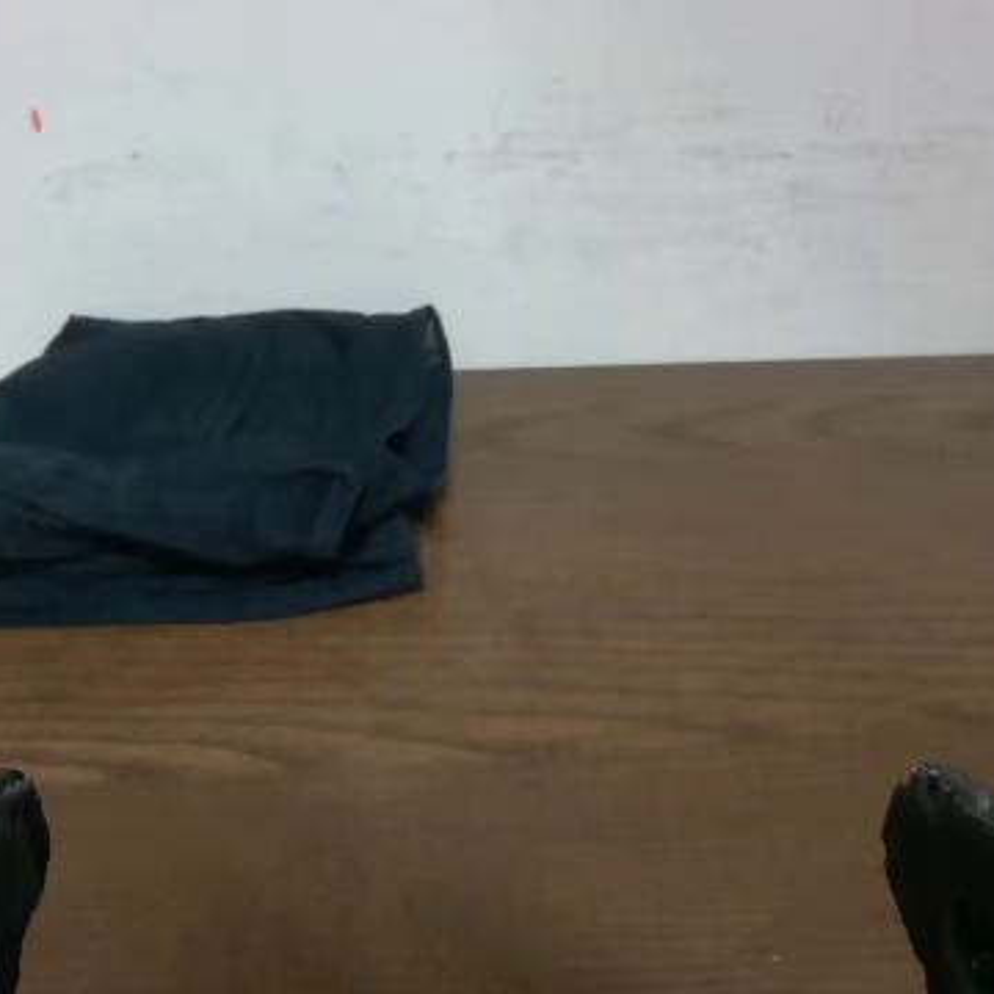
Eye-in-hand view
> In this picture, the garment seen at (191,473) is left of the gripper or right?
Left.
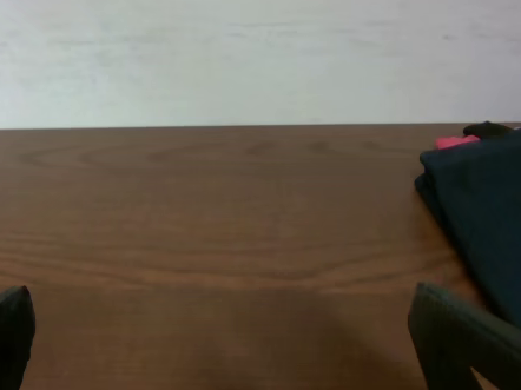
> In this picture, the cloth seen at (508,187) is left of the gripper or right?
Right.
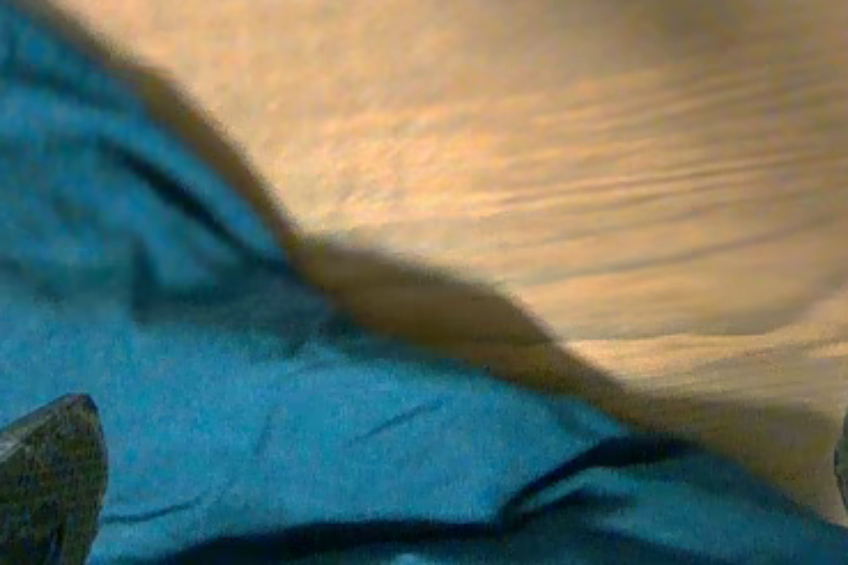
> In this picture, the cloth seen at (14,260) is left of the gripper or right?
Left.
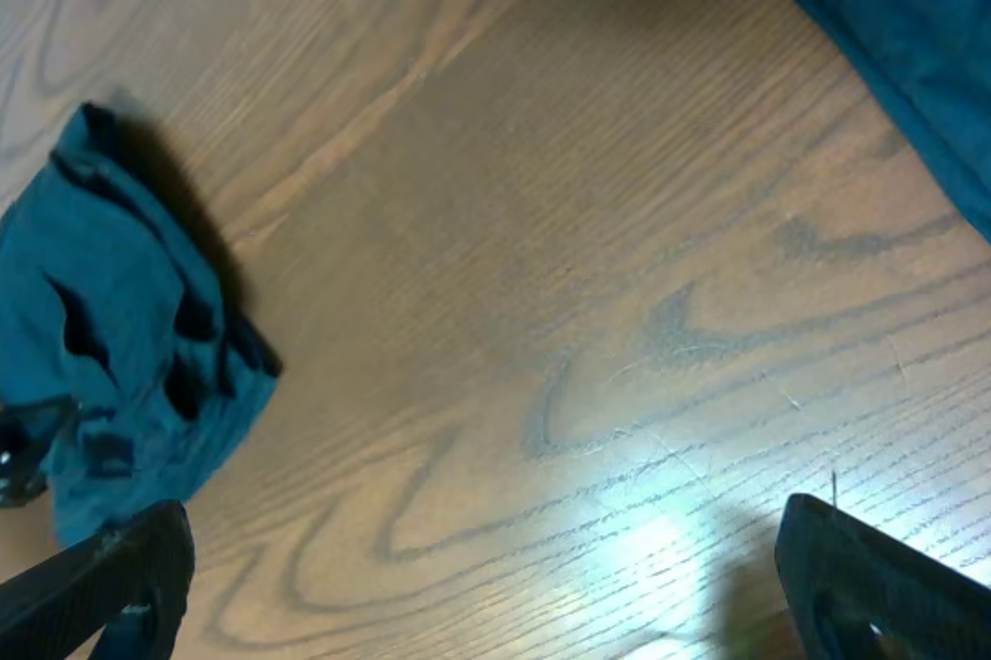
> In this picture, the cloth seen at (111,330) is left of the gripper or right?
Left.
